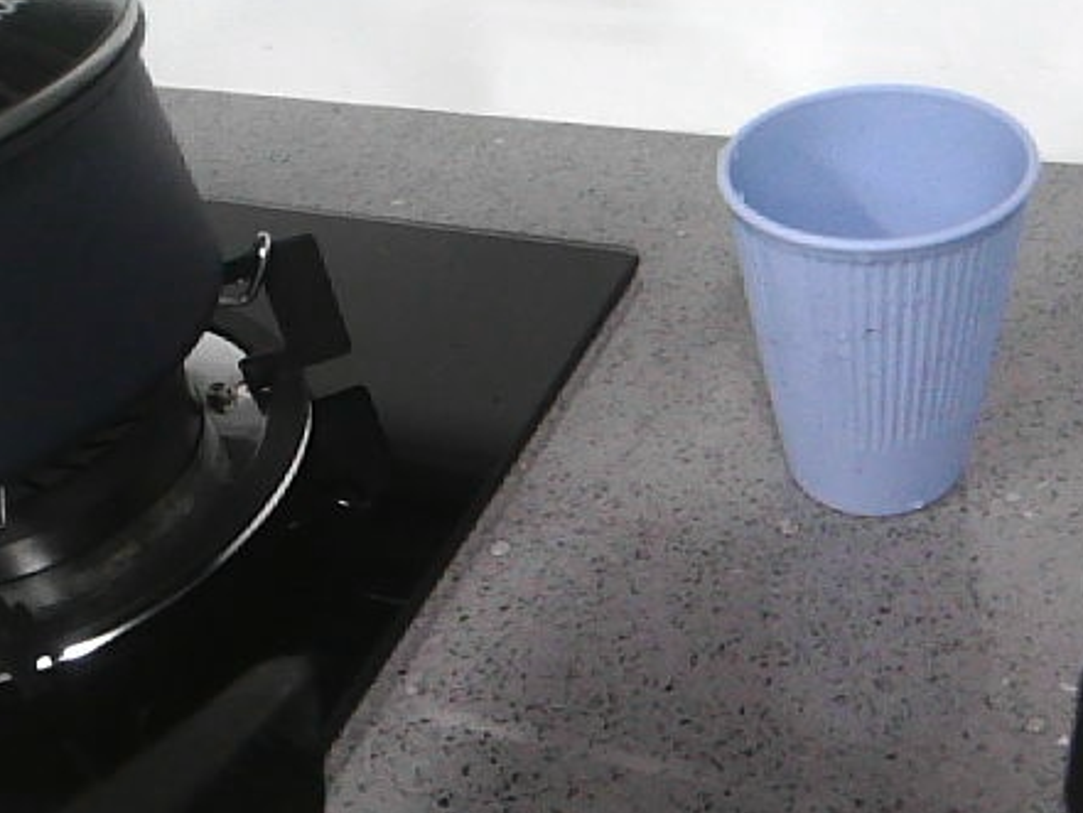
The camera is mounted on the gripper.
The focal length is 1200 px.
the pale blue ribbed cup at <877, 195> width estimate: 7.0 cm
camera range to the pot at <69, 254>: 29.8 cm
the pale blue ribbed cup at <877, 195> long side: 12.0 cm
